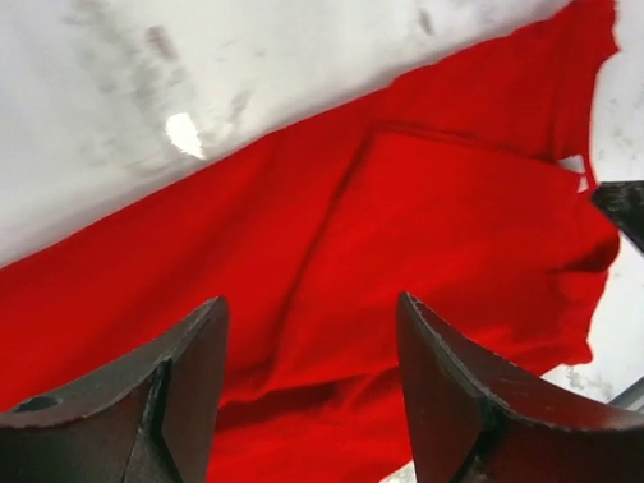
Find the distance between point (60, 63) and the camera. About 180 millimeters
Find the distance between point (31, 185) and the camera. About 188 millimeters
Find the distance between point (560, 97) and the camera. About 278 millimeters
